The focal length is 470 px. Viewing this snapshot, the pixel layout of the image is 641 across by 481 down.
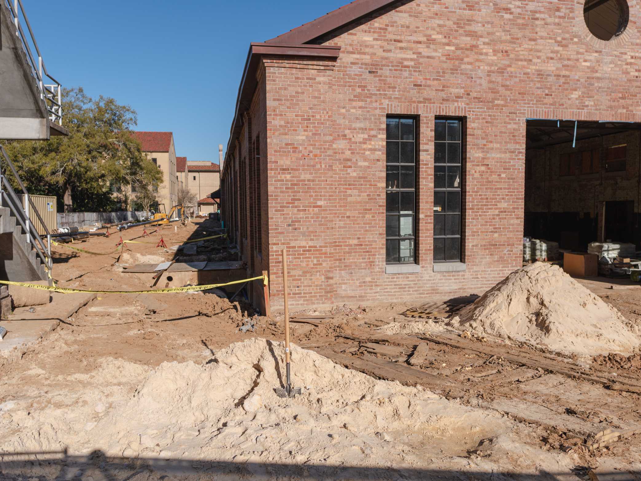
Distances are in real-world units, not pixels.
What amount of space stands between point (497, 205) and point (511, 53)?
345cm

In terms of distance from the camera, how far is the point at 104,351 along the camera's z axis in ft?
26.3

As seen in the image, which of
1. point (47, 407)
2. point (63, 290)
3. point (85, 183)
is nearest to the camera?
point (47, 407)

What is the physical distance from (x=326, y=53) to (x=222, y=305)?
21.0 feet

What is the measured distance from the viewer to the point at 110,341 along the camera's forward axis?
875cm

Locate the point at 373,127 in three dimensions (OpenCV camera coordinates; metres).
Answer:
(1.14, -2.45, 10.23)

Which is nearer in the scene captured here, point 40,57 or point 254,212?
point 40,57

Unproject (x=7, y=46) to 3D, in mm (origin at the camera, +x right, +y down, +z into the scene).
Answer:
(-6395, -3958, 9754)

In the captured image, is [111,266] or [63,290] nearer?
[63,290]

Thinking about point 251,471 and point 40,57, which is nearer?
point 251,471

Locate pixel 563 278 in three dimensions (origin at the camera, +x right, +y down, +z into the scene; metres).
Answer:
(4.48, 0.71, 8.66)

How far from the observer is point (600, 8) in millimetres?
13569

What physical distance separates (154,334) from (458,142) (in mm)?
7802

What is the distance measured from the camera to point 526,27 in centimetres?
1073

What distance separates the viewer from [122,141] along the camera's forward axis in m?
42.6

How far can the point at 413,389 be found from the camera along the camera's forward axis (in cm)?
590

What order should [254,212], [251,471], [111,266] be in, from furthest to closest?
[111,266], [254,212], [251,471]

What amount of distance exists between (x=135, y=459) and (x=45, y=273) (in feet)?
24.6

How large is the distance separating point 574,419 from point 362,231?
5.88 metres

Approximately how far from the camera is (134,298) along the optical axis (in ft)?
43.0

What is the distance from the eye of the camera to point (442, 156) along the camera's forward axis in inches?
431

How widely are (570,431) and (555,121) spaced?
28.7 feet

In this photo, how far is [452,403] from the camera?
220 inches
